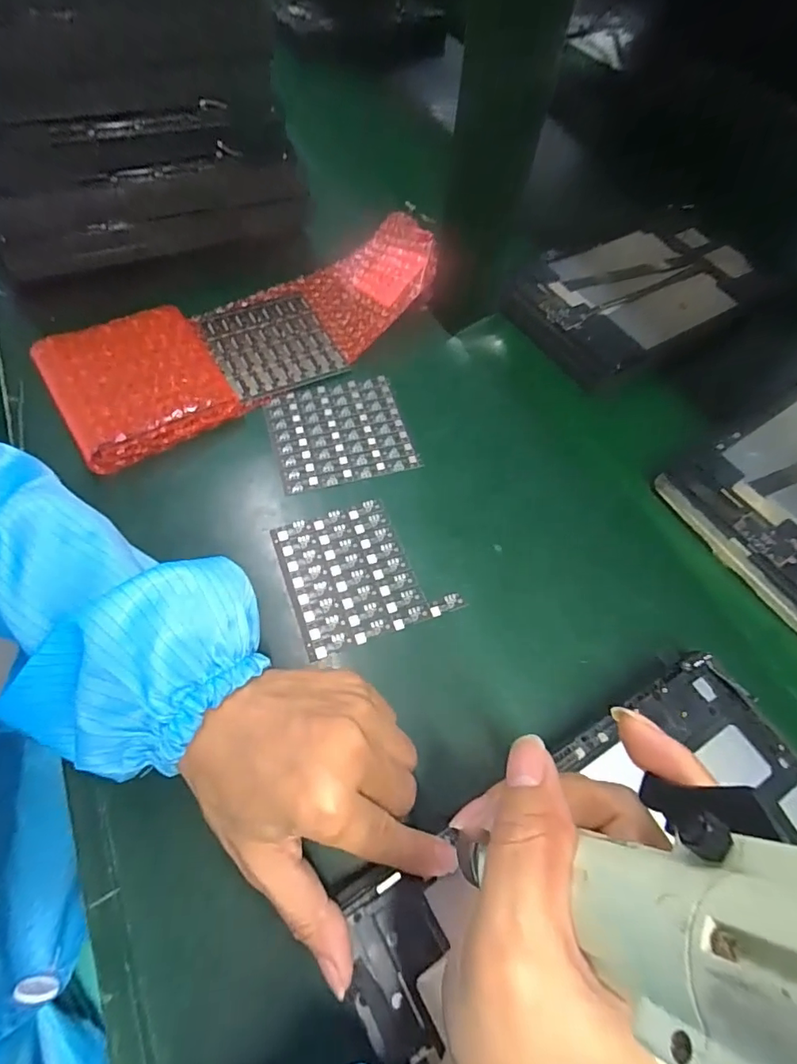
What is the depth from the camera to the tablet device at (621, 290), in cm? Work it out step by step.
Edges: (540, 349), (728, 245)
Real size parallel to the image plane ≈ 20.3 cm
Size in the image = sqrt((728 - 540)^2 + (349 - 245)^2) = 215 px
Focal length ≈ 500 px
Depth = focal length * real size / size in the image = 500 * 20.3 / 215 = 47.2 cm
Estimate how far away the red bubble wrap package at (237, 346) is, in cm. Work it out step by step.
Edges: (55, 408), (436, 272)
Real size parallel to the image plane ≈ 33.2 cm
Size in the image = sqrt((436 - 55)^2 + (408 - 272)^2) = 405 px
Depth = focal length * real size / size in the image = 500 * 33.2 / 405 = 41.0 cm
